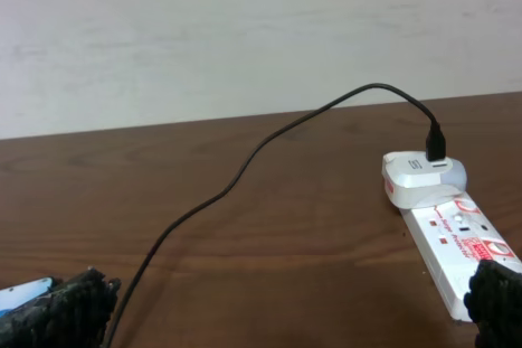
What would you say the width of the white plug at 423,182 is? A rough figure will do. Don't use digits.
three inches
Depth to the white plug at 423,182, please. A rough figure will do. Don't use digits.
thirteen inches
